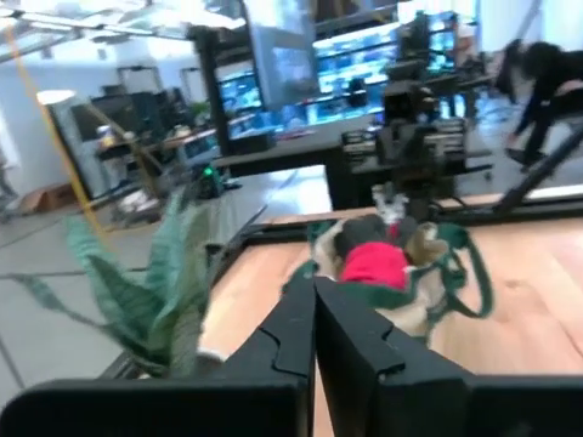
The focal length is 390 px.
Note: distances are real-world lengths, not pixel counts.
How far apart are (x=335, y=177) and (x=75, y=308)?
2.516 meters

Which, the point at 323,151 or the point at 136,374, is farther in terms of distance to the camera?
the point at 323,151

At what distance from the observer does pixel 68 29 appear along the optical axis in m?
5.035

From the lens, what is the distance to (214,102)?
1.202m

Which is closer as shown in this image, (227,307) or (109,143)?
(227,307)

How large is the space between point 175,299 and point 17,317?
3367mm

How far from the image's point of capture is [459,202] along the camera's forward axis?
807 mm

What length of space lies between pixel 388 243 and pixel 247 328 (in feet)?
0.842

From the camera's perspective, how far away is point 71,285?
3258 millimetres

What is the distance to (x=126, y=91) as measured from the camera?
5.264 meters

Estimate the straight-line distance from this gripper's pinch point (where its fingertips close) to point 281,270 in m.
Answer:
0.606

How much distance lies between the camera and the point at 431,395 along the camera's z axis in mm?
41

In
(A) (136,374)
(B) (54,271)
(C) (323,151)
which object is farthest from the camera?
(B) (54,271)

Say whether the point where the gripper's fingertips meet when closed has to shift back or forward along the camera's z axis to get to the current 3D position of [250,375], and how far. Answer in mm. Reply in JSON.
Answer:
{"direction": "back", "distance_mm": 52}

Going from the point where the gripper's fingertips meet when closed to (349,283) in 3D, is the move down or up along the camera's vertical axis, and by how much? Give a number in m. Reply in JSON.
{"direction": "down", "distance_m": 0.031}

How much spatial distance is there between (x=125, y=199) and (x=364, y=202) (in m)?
4.768

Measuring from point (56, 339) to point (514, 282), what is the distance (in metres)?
2.734

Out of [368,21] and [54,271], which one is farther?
[368,21]

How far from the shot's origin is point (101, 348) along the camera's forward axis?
7.388 feet

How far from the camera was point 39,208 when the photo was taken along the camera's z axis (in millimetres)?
5623

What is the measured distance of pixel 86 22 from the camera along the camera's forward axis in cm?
507.7

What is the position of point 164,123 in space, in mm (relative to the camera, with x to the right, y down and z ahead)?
(-1726, -1292, 5261)

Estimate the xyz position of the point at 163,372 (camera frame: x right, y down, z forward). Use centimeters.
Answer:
(-10.5, 12.6, 31.6)

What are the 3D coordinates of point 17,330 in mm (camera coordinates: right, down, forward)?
(-1942, 797, 2661)

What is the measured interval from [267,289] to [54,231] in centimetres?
540.2

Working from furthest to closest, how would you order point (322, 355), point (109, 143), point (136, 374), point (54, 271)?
point (109, 143), point (54, 271), point (136, 374), point (322, 355)

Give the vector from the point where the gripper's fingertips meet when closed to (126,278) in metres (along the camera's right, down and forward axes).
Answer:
(-0.130, 0.026, 0.182)
